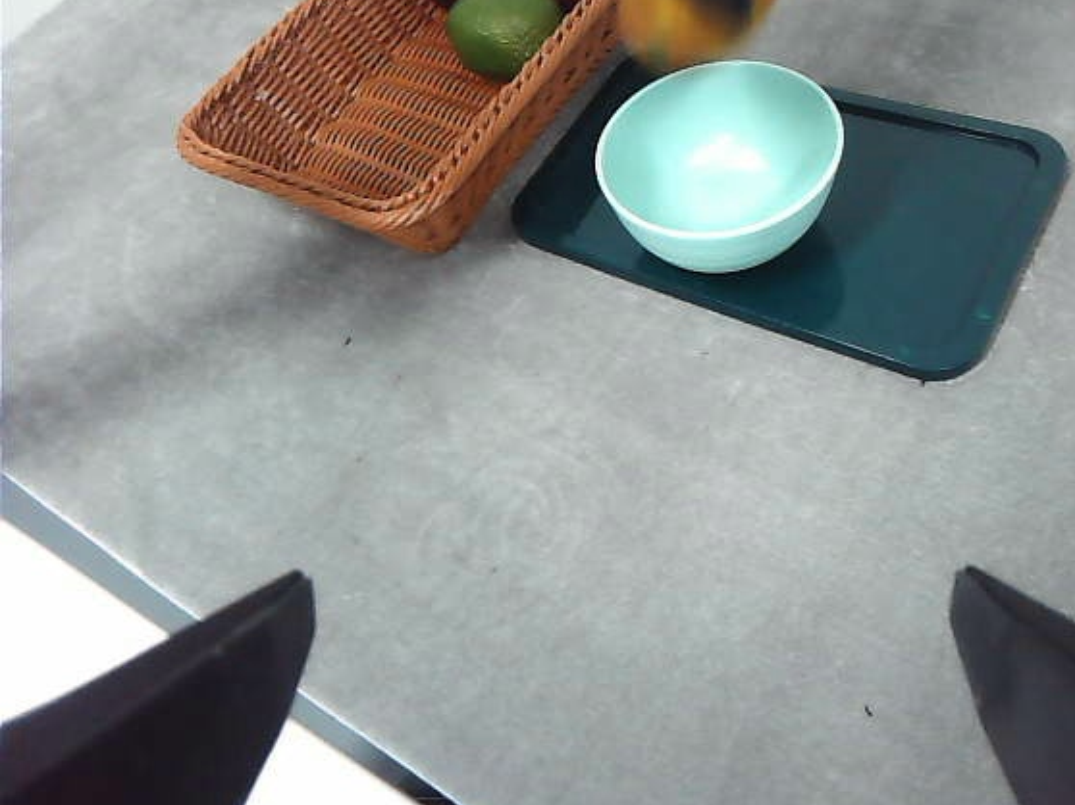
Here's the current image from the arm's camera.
Determine the physical width of the bowl located at (717, 160). Report lengths in cm. Digits only.
11.9
What depth would a depth sensor at the camera report for the plate located at (925, 257)? Report lengths in cm. Digits only.
43.1
depth check: the bowl located at (717, 160) vs the orange fruit located at (679, 8), which is farther
bowl
